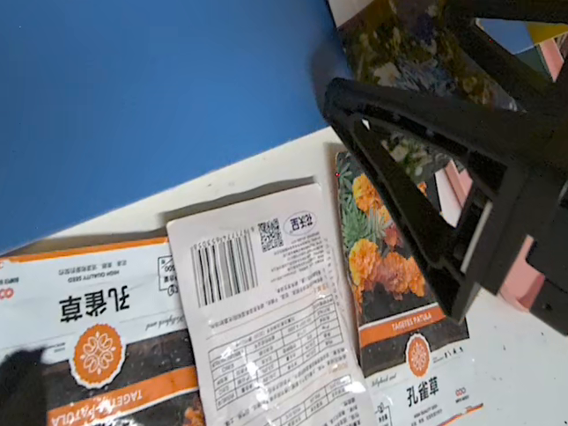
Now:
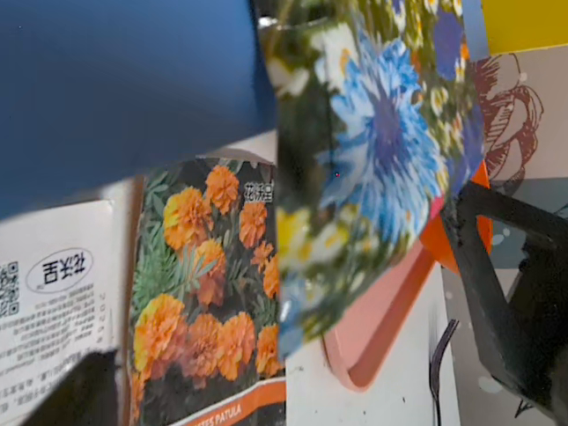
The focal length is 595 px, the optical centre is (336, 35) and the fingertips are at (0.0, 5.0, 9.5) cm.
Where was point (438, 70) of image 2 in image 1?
[466, 68]
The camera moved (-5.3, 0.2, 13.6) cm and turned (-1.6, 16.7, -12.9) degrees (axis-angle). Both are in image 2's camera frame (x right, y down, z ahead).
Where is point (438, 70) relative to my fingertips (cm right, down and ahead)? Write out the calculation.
In image 1: (466, 68)
Lens distortion: small
Corrected for the turn = (466, 68) rotated by (1.6, -16.7, 12.9) degrees = (283, 59)
Shift in x = 283 - 438 = -155 px
Pixels from centre = 283 - 336 = -53 px
Depth = (focal length * move right - pixels from centre * move ahead) / shift = (595 * (-5.3) - (-53) * 13.6) / (-155) = (-3153.5 - (-720.8)) / (-155) = -2432.7 / (-155) = 15.7 cm
Right of the camera = (x - centre x) * depth / focal length = (438 - 336) * 15.7 / 595 = 2.7 cm
Down from the camera = (y - centre y) * depth / focal length = (70 - 35) * 15.7 / 595 = 0.9 cm
Offset = (right, down, depth) - fingertips = (2.7, 0.9, 15.7) - (0.0, 5.0, 9.5) = (2.7, -4.1, 6.2) cm
Between the fingers? no
